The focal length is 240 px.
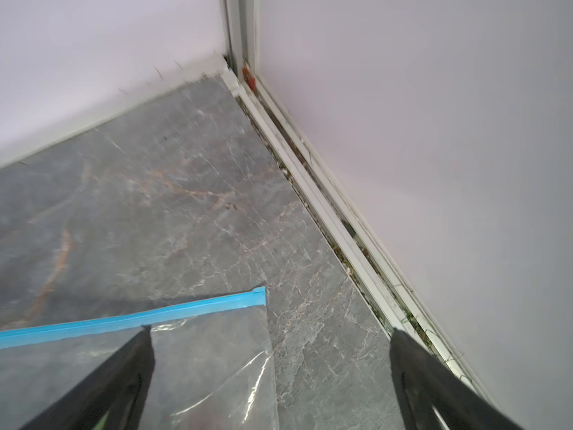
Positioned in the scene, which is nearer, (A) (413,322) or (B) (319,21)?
(B) (319,21)

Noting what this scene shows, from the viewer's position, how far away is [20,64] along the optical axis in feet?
0.696

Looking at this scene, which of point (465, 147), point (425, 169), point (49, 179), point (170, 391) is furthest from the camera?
point (49, 179)

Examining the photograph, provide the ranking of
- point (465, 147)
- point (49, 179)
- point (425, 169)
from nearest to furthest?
point (465, 147) → point (425, 169) → point (49, 179)

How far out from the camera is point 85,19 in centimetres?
21.5

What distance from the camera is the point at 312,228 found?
255mm

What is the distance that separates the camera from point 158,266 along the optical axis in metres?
0.226

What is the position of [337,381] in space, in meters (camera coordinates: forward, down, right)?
(0.218, 0.135, 0.043)

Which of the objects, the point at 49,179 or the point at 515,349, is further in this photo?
the point at 49,179

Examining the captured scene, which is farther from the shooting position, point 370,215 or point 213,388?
point 370,215

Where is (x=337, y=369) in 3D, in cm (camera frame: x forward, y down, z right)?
(22.1, 12.8, 4.4)

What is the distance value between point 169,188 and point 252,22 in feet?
0.669

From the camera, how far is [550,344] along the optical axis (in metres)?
0.159

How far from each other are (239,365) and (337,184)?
0.637 feet

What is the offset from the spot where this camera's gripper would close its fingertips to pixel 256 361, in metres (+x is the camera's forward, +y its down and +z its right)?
(0.119, 0.073, -0.020)

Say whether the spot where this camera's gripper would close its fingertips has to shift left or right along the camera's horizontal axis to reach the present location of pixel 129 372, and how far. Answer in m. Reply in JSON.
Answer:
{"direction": "left", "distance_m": 0.044}

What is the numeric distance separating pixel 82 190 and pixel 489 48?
13.20 inches

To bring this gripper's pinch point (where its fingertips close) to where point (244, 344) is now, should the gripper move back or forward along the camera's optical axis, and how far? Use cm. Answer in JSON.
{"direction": "forward", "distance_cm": 12.1}

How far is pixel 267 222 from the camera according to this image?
25.1cm

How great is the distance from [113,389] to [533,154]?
0.193 m

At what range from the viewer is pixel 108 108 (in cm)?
27.5

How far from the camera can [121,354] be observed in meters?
0.074

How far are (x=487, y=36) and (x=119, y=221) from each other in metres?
0.299

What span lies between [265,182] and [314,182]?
54 millimetres

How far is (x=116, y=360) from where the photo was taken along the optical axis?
0.236 ft

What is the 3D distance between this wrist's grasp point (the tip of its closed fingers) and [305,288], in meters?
0.145

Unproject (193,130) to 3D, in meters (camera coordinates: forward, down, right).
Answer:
(0.272, -0.093, -0.110)
